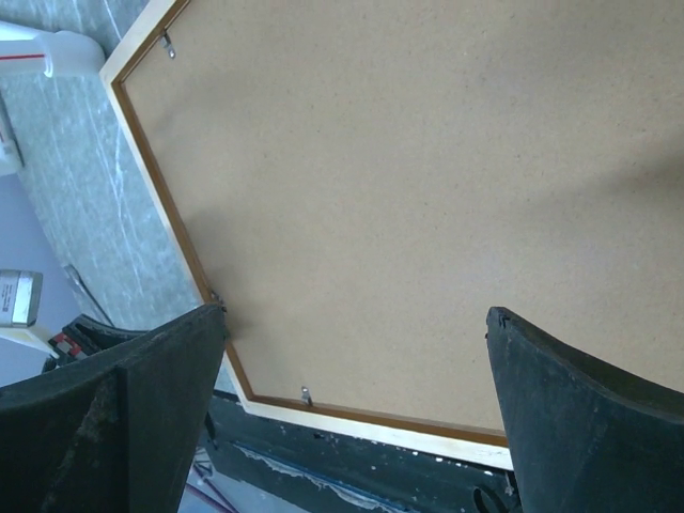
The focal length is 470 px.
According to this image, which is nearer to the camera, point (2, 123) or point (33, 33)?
point (33, 33)

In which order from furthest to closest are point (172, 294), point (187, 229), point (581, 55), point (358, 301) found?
point (172, 294) > point (187, 229) > point (358, 301) > point (581, 55)

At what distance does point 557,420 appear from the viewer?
0.089 meters

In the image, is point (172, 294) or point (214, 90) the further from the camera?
point (172, 294)

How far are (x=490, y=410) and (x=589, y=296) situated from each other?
10.1 centimetres

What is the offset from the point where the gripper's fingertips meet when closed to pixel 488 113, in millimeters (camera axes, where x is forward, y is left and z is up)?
(56, -63, 83)

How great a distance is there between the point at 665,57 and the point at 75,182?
63.9cm

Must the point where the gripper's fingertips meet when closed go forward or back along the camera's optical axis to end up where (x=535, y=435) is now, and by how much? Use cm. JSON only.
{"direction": "back", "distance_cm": 4.9}

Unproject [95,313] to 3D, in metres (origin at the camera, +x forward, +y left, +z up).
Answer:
(0.753, 0.387, -0.090)

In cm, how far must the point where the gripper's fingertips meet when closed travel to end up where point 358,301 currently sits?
16.5

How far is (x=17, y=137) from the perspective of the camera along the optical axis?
2.302 ft

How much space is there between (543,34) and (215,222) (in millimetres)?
301

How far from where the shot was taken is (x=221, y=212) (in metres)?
0.392

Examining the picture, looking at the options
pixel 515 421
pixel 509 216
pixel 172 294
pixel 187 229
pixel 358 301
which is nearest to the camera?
pixel 515 421

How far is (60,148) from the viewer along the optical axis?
600 millimetres

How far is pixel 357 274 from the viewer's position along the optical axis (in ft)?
0.999

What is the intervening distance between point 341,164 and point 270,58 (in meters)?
0.080

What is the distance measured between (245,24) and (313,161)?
0.315ft

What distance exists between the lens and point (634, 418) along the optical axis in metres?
0.062

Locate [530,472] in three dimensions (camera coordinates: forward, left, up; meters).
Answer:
(0.104, -0.044, -0.050)

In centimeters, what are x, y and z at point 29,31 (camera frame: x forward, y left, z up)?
(48.7, 31.7, 22.9)

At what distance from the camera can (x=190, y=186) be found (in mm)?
412

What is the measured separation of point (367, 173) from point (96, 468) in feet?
0.692

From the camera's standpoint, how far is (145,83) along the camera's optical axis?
39.9 cm

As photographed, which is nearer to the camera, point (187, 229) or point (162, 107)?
point (162, 107)

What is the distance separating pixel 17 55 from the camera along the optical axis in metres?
0.378

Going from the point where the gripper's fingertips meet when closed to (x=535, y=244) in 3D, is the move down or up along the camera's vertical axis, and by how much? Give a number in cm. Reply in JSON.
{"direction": "up", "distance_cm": 2.4}
